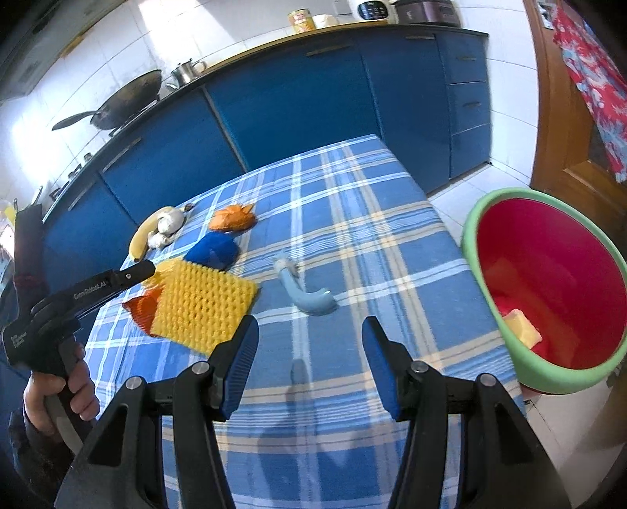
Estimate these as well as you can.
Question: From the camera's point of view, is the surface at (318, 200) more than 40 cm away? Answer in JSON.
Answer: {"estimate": false}

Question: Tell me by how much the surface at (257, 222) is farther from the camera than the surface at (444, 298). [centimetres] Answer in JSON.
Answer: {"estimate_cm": 15}

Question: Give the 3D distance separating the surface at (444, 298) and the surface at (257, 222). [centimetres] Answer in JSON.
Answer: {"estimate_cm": 23}

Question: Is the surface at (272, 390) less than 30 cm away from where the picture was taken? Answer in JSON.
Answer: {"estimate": true}

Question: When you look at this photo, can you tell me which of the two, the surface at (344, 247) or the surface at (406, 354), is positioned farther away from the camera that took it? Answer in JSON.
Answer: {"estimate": "surface at (344, 247)"}

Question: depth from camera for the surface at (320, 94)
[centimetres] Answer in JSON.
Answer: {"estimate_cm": 58}

